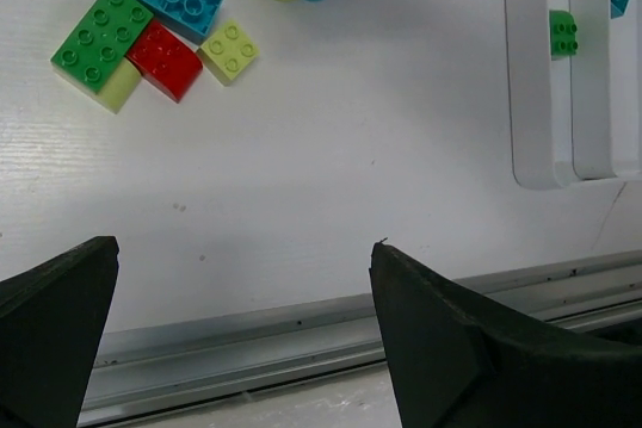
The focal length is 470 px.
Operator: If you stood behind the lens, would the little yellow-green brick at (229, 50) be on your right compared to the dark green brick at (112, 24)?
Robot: Yes
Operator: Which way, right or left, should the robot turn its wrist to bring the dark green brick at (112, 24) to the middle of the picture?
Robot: Left
